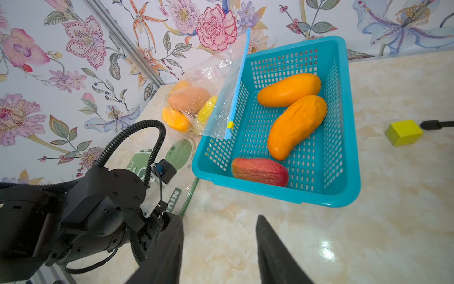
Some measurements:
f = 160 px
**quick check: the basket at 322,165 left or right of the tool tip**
right

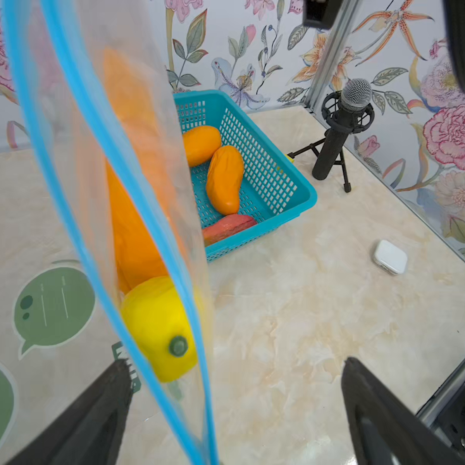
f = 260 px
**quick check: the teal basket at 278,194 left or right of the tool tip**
right

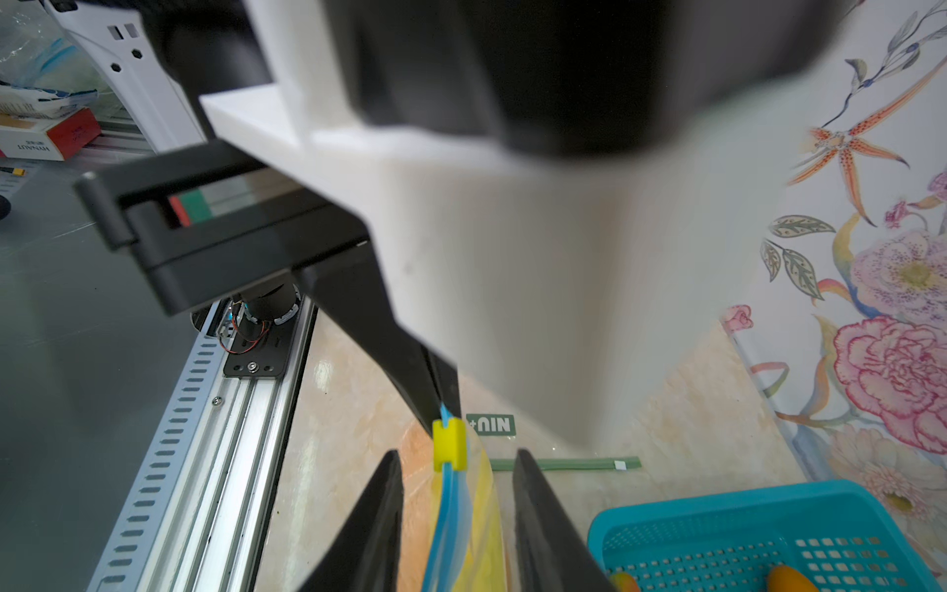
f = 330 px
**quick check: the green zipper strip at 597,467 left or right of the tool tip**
right

